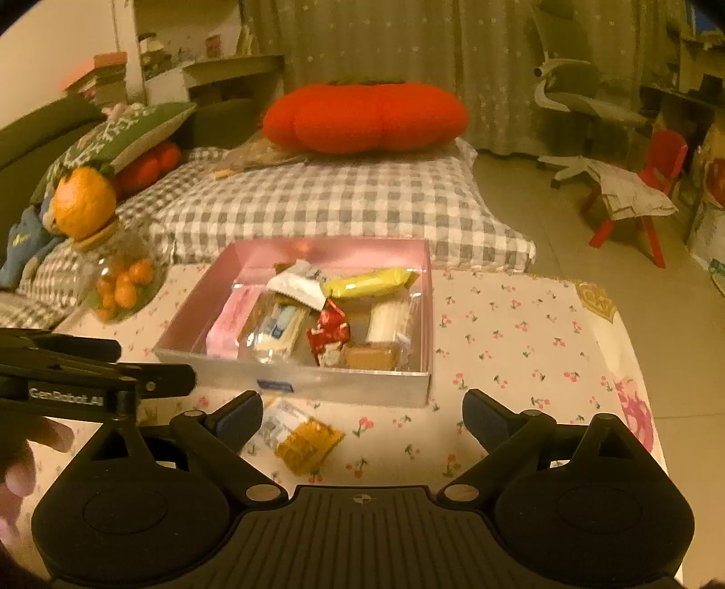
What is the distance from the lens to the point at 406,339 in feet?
1.00

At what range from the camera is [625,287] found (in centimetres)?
84.8

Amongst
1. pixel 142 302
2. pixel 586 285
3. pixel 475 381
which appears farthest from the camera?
pixel 142 302

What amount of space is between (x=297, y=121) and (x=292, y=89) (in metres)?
1.71

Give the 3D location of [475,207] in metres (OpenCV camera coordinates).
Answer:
(0.148, -0.140, 0.418)

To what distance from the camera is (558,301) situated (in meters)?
0.36

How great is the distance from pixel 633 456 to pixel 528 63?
209.2 centimetres

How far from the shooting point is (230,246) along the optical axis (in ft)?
1.35

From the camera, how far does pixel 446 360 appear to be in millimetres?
304

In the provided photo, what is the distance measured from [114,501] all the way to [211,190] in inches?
22.23

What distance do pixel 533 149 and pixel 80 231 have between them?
2138mm

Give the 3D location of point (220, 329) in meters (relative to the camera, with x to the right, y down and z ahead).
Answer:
(-0.144, 0.017, 0.318)

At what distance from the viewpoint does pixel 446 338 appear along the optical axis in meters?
0.33

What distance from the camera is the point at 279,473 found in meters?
0.23

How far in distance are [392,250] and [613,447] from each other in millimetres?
353

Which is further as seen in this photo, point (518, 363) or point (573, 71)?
point (573, 71)

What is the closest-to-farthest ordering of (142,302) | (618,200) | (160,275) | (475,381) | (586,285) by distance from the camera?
1. (475,381)
2. (586,285)
3. (142,302)
4. (160,275)
5. (618,200)

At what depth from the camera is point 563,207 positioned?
1.27 m

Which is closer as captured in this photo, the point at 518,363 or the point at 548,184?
the point at 518,363

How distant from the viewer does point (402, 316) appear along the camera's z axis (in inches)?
12.75

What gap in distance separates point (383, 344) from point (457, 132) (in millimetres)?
447

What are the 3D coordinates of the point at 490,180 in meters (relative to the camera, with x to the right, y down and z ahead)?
(0.628, -0.657, 1.509)
